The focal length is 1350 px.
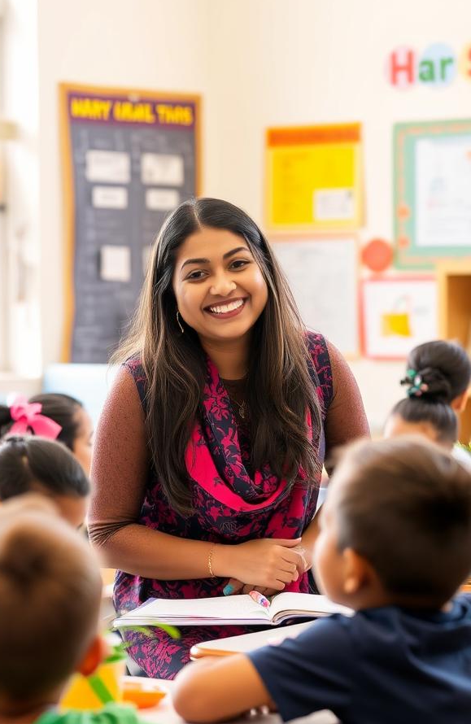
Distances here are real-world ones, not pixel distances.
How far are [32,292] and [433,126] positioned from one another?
1.90 metres

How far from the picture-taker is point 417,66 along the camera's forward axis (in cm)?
581

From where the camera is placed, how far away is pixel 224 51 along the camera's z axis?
6.49 m

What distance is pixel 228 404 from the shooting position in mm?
2365

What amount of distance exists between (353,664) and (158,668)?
779 millimetres

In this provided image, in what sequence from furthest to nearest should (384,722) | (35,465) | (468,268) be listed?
(468,268) > (35,465) > (384,722)

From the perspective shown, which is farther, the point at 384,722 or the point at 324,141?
the point at 324,141

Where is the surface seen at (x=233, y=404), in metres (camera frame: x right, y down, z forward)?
(0.00, 0.08, 2.38)

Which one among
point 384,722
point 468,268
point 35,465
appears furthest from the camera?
point 468,268

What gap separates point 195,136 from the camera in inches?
256

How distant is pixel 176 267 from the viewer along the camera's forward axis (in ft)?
7.80

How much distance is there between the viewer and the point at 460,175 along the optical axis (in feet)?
18.9

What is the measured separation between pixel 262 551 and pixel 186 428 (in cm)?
26

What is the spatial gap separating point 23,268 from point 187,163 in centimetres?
98

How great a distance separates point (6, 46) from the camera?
612 centimetres

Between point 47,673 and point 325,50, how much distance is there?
5139 mm

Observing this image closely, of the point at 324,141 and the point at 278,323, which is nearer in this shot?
the point at 278,323

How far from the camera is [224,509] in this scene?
229 centimetres

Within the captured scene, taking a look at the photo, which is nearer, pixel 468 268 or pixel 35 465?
pixel 35 465

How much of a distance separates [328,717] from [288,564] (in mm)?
600

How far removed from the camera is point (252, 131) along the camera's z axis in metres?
6.42

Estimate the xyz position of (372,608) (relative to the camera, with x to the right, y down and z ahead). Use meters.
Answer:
(0.16, 0.28, 1.54)

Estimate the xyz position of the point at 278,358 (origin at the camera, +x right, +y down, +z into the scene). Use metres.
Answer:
(0.08, -0.01, 2.37)
